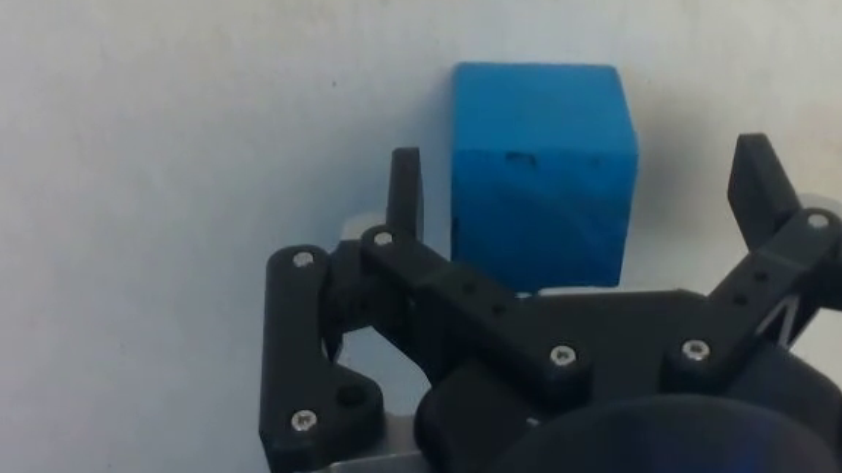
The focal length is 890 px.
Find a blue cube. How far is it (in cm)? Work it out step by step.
Pixel: (544, 161)
Edges: (452, 176), (634, 179)
Size in the image = sqrt((634 - 452)^2 + (179 - 176)^2) = 182 px
True size: about 4.8 cm
Distance from the camera = focal length * true size / size in the image = 890 * 4.8 / 182 = 23.5 cm
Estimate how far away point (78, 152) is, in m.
0.292
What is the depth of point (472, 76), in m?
0.261
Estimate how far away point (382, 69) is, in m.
0.270
